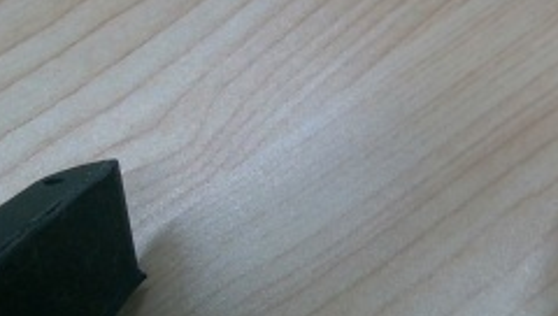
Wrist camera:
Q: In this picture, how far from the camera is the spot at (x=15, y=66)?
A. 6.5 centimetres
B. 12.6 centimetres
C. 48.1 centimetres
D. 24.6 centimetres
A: B
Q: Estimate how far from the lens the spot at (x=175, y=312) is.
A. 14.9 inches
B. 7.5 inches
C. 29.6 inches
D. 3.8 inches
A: D
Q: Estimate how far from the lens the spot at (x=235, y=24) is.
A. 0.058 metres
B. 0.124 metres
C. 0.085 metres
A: B
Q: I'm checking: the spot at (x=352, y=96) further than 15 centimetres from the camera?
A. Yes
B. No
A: B
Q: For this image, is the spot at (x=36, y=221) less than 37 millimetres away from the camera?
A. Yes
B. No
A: B
